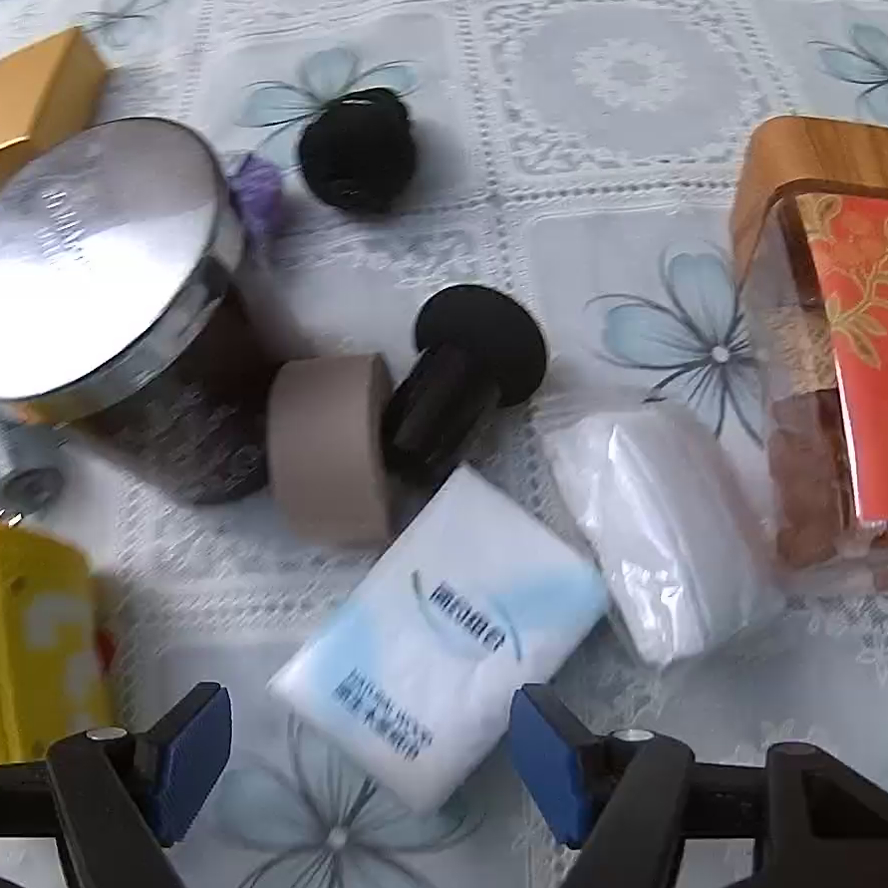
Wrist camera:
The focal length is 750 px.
Is the pale tape roll too wide to fit between the fingers when they open to 50 mm? True or false?
false

Getting the small gold box at 33,99 to the pale tape roll means moving it which way on screen, right or left?
right

Down or up in the picture: which way must the small gold box at 33,99 go to end up at the pale tape roll?
down

Looking at the pale tape roll, would the small gold box at 33,99 have to come closer to the camera or go farther from it to end up there?
closer

